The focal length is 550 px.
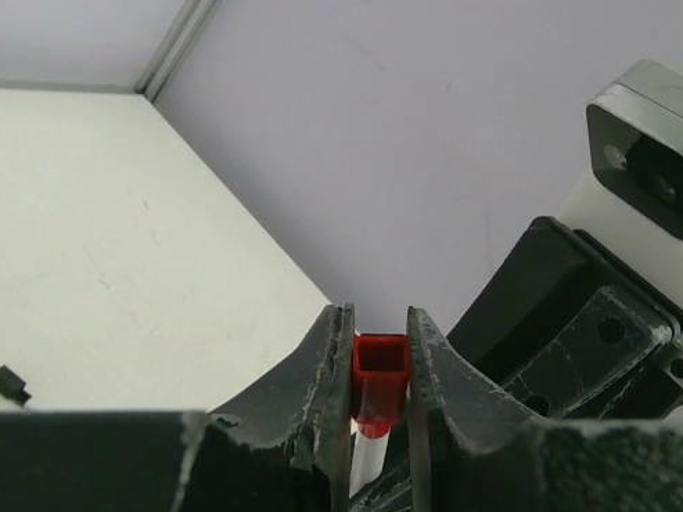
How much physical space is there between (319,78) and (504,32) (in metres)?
0.264

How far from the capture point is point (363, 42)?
73.4 cm

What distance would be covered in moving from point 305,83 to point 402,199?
0.221 meters

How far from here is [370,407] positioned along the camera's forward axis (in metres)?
0.123

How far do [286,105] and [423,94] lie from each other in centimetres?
21.3

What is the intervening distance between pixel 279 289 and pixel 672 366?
2.009 feet

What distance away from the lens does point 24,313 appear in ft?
1.602

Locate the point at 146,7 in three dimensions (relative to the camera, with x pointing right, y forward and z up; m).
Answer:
(-0.271, 0.771, 0.346)

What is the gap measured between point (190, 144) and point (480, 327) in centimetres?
78.7

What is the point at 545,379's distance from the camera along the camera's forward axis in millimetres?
162

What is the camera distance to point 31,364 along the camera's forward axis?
46.2 cm

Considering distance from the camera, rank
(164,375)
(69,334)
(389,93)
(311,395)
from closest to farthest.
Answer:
(311,395) < (69,334) < (164,375) < (389,93)

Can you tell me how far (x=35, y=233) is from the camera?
1.816ft

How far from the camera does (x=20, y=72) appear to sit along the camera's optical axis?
0.704 meters

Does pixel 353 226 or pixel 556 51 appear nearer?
pixel 556 51

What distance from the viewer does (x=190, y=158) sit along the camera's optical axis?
0.822m

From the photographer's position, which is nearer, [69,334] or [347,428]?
[347,428]

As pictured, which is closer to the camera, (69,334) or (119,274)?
(69,334)

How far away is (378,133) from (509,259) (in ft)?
1.942

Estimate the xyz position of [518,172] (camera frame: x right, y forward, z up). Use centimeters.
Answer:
(22.5, 67.2, 10.6)

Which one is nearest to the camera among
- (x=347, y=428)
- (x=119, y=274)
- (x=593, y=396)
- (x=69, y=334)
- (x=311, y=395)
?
(x=311, y=395)

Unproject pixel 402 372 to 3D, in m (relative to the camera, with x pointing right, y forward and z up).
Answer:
(0.014, 0.120, -0.026)

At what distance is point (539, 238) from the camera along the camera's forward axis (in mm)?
177
